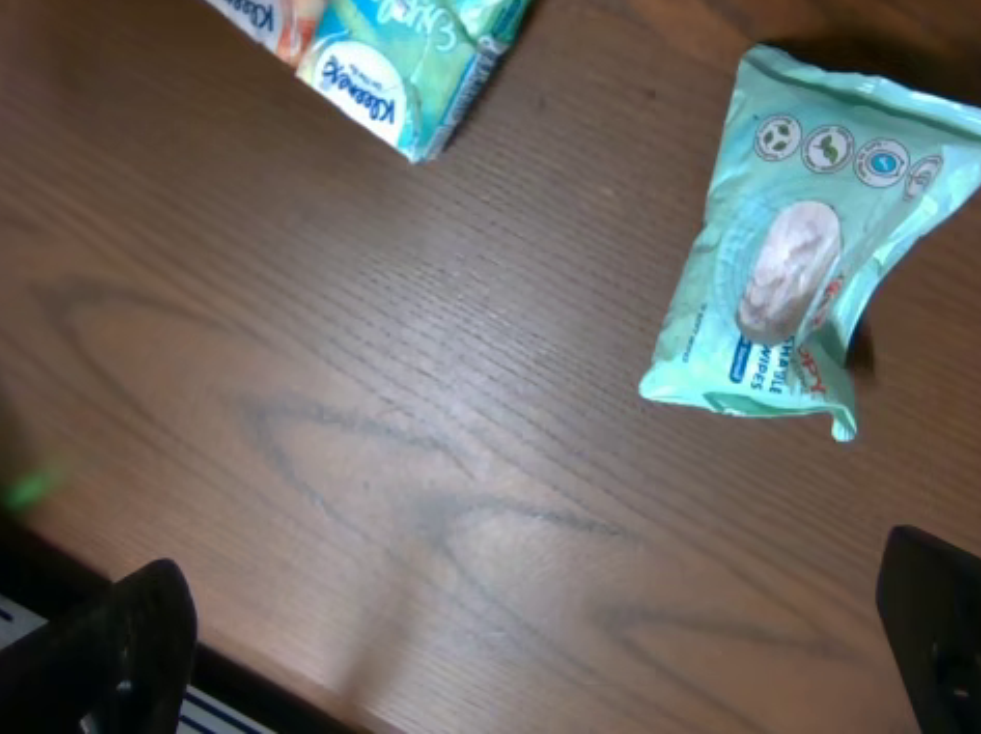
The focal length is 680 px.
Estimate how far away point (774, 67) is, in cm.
20.8
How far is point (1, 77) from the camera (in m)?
0.282
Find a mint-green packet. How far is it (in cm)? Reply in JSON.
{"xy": [857, 156], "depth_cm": 19.4}
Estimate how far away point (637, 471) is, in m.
0.279
